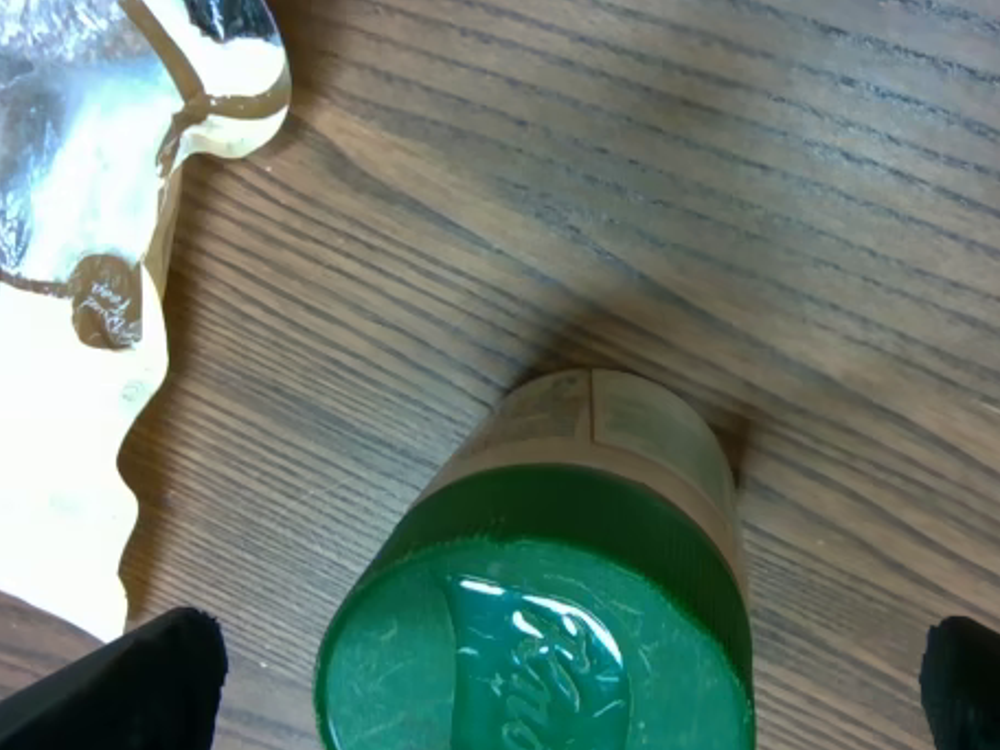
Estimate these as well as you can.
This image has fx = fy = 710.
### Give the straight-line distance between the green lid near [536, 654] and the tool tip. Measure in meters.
It measures 0.007 meters.

